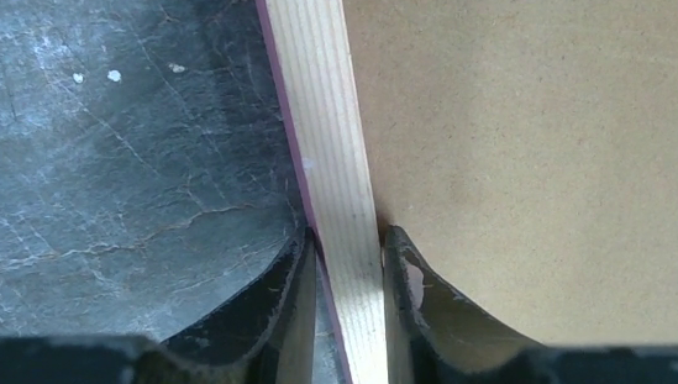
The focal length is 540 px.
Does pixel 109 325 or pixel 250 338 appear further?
pixel 109 325

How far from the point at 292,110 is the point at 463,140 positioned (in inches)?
2.15

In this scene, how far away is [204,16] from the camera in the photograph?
11.9 cm

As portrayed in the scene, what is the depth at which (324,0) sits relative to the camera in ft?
0.354

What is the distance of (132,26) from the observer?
11.6 centimetres

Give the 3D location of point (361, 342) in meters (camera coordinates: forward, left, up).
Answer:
(0.157, -0.007, -0.044)

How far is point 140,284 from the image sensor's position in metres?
0.147

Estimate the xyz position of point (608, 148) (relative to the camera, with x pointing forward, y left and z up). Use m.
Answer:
(0.162, -0.084, 0.013)

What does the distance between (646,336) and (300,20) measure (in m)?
0.199

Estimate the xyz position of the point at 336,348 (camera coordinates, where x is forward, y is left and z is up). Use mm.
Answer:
(170, 1, -49)

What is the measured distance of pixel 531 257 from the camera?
176mm

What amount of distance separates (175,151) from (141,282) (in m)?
0.040

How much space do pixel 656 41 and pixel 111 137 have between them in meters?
0.150

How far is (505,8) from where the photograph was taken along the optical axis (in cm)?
13.0

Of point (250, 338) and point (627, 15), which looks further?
point (627, 15)

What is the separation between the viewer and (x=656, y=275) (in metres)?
0.200

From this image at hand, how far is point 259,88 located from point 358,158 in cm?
3.0

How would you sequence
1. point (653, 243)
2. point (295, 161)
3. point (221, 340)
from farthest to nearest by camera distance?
point (653, 243), point (295, 161), point (221, 340)

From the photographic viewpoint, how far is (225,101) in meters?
0.130

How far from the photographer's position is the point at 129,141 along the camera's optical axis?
128 mm

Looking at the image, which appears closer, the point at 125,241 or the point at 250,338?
the point at 250,338

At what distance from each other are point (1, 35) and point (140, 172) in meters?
0.041

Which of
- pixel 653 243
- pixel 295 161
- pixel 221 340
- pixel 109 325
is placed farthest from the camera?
pixel 653 243
